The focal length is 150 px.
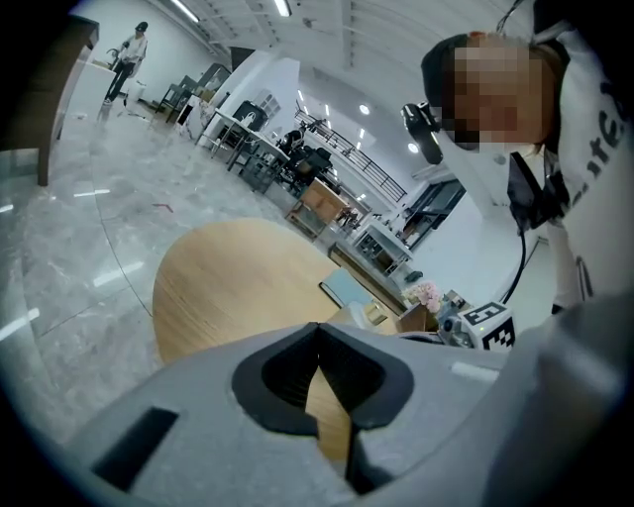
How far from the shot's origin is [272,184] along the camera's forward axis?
2.488m

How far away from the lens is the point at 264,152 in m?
2.182

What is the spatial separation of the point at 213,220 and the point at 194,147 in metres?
2.396

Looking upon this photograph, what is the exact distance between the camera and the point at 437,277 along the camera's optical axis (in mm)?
2466

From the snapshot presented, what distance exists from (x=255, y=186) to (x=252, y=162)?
502mm

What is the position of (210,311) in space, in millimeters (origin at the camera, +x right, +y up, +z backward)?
(-111, -66, -129)

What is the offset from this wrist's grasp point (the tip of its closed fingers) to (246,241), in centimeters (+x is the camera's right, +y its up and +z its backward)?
(-14.4, 6.7, -16.1)

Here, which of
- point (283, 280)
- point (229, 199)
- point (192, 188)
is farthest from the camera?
point (229, 199)

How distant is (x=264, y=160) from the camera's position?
2190 millimetres

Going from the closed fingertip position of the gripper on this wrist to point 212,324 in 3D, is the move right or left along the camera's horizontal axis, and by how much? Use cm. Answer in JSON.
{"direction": "left", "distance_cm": 11.2}

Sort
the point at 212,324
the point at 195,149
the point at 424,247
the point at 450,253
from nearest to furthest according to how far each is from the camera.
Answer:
the point at 212,324 → the point at 195,149 → the point at 450,253 → the point at 424,247

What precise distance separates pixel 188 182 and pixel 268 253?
146.3 centimetres

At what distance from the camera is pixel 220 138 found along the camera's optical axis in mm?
2385

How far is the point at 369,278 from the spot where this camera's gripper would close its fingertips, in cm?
242.2

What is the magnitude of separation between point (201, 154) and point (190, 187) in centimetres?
152.4

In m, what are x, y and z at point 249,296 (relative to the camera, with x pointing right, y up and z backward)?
(-0.090, -0.064, -0.182)

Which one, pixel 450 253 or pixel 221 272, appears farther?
pixel 450 253

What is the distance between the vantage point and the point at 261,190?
246.1 cm

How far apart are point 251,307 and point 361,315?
0.141 meters

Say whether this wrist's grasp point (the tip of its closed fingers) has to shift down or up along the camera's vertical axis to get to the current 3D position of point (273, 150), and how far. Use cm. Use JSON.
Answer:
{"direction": "up", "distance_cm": 156.3}

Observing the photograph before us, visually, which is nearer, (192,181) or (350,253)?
(192,181)

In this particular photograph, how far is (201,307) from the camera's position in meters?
0.125

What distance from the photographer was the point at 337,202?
6.747 feet

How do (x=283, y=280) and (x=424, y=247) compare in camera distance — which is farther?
(x=424, y=247)

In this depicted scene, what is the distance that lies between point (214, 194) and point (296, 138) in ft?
11.711

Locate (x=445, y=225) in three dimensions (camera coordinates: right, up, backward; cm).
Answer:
(333.0, 59.4, -313.0)

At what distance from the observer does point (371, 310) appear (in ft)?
0.597
